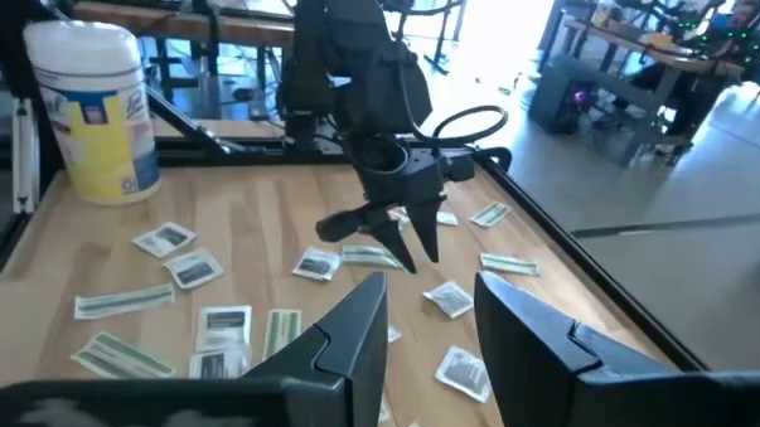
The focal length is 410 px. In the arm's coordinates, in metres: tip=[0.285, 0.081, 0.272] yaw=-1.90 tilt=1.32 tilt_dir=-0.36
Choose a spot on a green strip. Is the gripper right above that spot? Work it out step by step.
Green strip: at (105, 339)
Going straight down, the gripper lands: below the image
Gap right in the image ≈ -0.268 m
Gap up in the image ≈ 0.179 m
Image right, in the arm's axes = (cos(yaw), sin(yaw)) = (cos(-1.90), sin(-1.90)) = (-0.323, -0.946)
Image up, in the arm's axes = (-sin(yaw), cos(yaw)) = (0.946, -0.323)
Move = gap right × image right + gap up × image up = -0.268 × (-0.323, -0.946) + 0.179 × (0.946, -0.323) = (0.256, 0.196) m
Goal = tip + move = (0.285, 0.081) + (0.256, 0.196) = (0.541, 0.277) m
Distance to move = √(0.256² + 0.196²) = 0.322 m
Lined up (within 0.02 m)? 0.322 ≥ 0.02, so no
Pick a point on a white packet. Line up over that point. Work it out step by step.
White packet: at (320, 262)
Going straight down, the gripper lands: below the image
Gap right in the image ≈ -0.083 m
Gap up in the image ≈ 0.331 m
Image right, in the arm's axes = (cos(yaw), sin(yaw)) = (cos(-1.90), sin(-1.90)) = (-0.323, -0.946)
Image up, in the arm's axes = (-sin(yaw), cos(yaw)) = (0.946, -0.323)
Move = gap right × image right + gap up × image up = -0.083 × (-0.323, -0.946) + 0.331 × (0.946, -0.323) = (0.340, -0.028) m
Goal = tip + move = (0.285, 0.081) + (0.340, -0.028) = (0.625, 0.053) m
Distance to move = √(0.340² + (-0.028)²) = 0.341 m
Lined up to begin with (within 0.02 m)? 0.341 ≥ 0.02, so no
